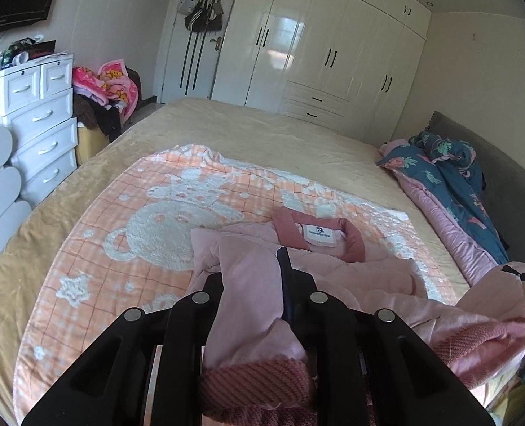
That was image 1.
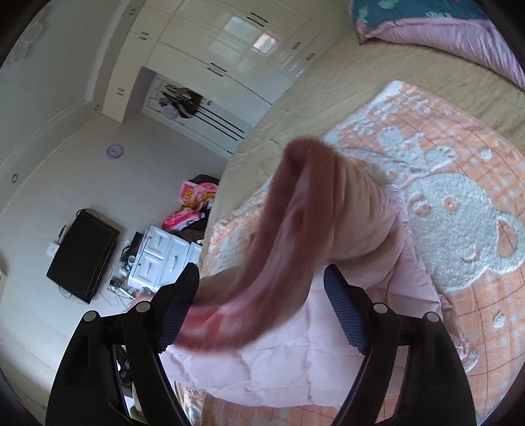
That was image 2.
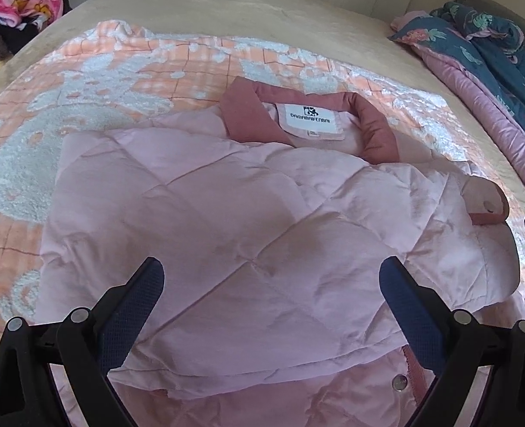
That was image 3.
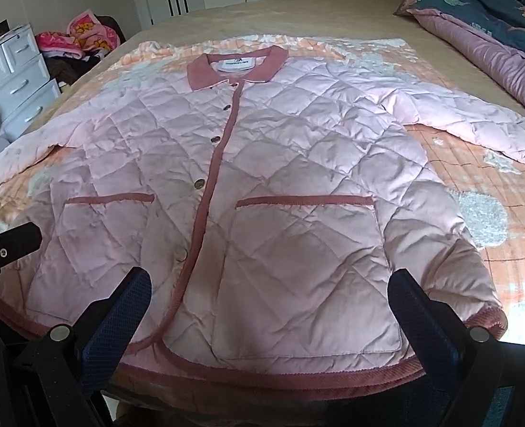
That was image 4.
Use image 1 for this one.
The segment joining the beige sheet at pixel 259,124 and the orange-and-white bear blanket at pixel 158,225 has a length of 0.95 m.
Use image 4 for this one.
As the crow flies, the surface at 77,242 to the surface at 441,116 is 0.53 m.
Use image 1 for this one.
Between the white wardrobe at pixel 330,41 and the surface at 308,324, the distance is 2.75 m.
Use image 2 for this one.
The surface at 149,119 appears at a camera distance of 2.80 m.
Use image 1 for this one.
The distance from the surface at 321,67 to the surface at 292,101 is 0.54 m.
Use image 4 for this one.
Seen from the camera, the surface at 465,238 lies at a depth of 0.23 m.
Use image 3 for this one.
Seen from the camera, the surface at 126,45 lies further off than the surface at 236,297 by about 0.23 m.
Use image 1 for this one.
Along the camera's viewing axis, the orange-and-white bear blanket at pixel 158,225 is 0.42 m out.
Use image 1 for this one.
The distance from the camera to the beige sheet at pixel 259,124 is 1.19 m.
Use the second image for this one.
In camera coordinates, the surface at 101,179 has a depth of 1.79 m.
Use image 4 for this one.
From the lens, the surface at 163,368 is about 0.22 m away.
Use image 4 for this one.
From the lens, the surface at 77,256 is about 0.28 m away.
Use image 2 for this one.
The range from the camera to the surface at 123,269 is 1.48 m.
